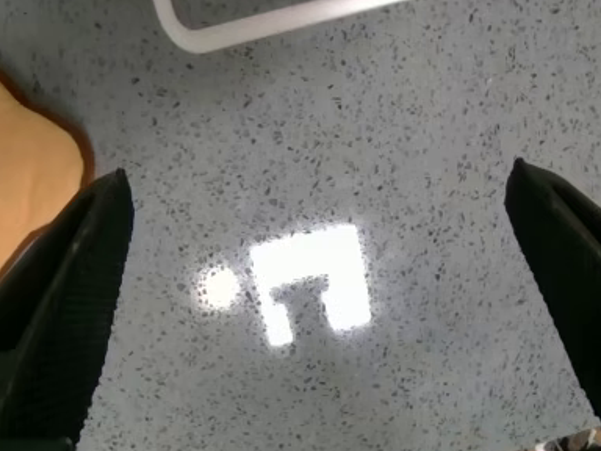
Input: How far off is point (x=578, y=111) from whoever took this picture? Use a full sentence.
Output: The camera is separated from point (x=578, y=111) by 29.7 centimeters.
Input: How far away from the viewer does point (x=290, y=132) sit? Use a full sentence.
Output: Point (x=290, y=132) is at a depth of 27.0 centimeters.
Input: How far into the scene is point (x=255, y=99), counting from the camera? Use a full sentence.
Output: In camera coordinates, point (x=255, y=99) has a depth of 26.3 centimeters.
